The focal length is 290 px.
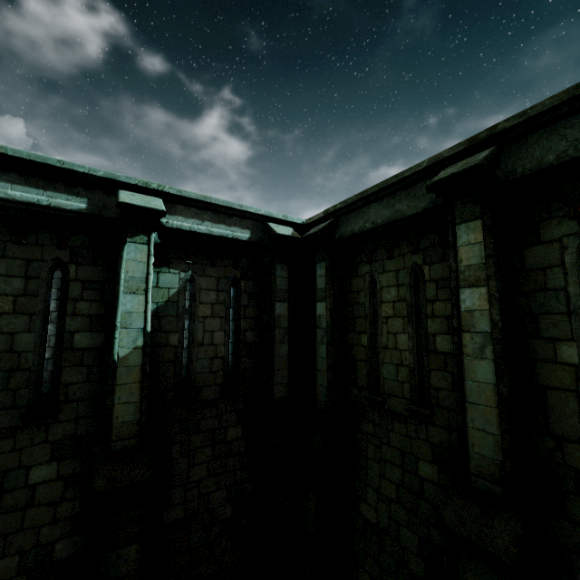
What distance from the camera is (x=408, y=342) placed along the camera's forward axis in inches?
206

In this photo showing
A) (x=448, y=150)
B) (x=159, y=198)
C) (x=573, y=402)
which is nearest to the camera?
(x=573, y=402)

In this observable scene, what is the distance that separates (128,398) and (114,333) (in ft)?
3.77

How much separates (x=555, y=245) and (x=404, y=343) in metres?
2.59

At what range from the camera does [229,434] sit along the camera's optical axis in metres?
6.31

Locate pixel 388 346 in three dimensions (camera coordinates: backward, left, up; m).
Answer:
(-5.60, -1.90, -1.09)

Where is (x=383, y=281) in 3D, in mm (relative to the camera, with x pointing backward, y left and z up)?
(-5801, -1876, 172)

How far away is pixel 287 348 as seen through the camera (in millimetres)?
6832

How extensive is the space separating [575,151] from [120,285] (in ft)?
21.8

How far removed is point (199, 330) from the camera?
621cm

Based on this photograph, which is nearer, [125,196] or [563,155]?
[563,155]

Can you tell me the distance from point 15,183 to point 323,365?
6.41 meters

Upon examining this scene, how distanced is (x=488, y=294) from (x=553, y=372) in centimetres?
117

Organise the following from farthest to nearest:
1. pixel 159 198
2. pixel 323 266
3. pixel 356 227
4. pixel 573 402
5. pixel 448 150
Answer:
1. pixel 323 266
2. pixel 356 227
3. pixel 159 198
4. pixel 448 150
5. pixel 573 402

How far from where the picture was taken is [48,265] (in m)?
4.93

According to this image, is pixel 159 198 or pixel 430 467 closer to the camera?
pixel 430 467

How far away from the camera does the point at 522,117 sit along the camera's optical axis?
3.70 m

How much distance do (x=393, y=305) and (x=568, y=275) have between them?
253 centimetres

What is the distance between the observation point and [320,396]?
255 inches

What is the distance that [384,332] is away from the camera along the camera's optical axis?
570 cm

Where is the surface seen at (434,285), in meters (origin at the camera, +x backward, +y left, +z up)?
(-4.91, -2.45, 0.08)

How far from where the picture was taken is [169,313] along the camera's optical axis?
5918 mm
